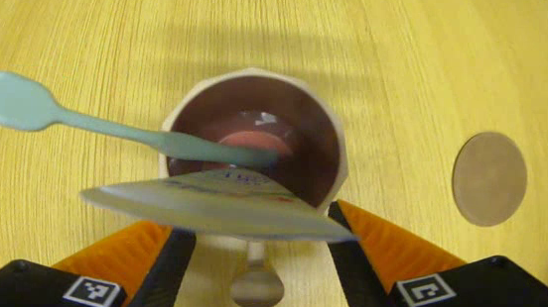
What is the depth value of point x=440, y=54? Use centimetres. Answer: 24.0 cm
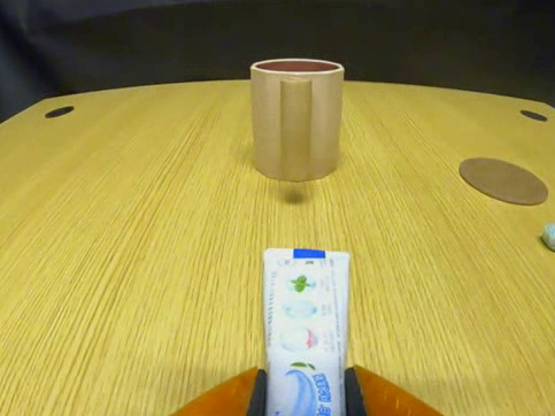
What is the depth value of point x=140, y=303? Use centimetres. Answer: 18.6 cm
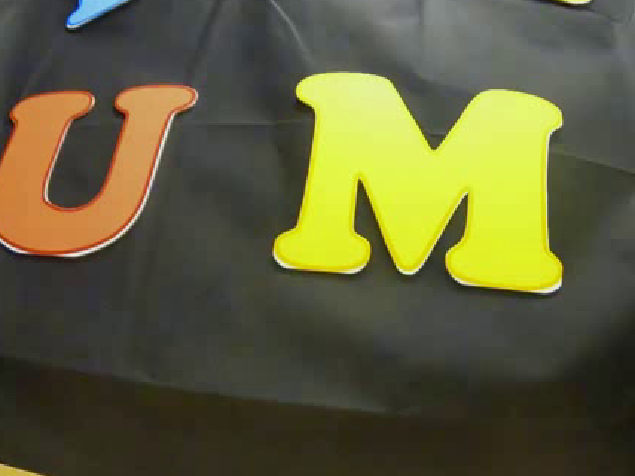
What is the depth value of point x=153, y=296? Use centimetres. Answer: 50.7 cm
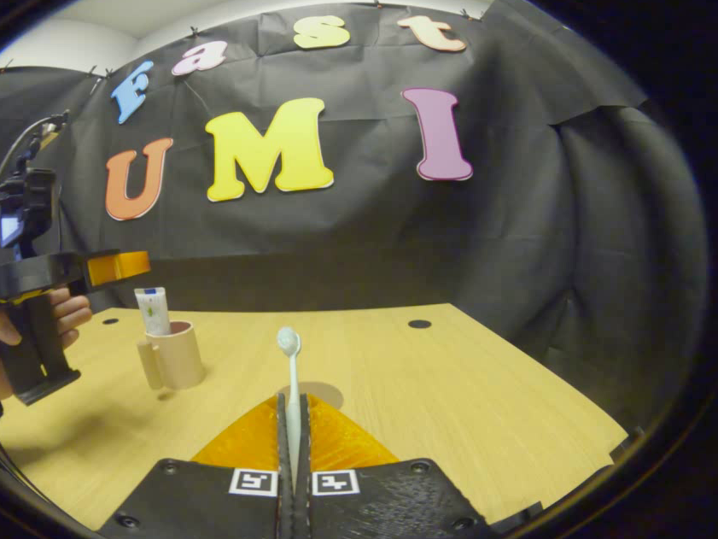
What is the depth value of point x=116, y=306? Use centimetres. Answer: 70.0 cm
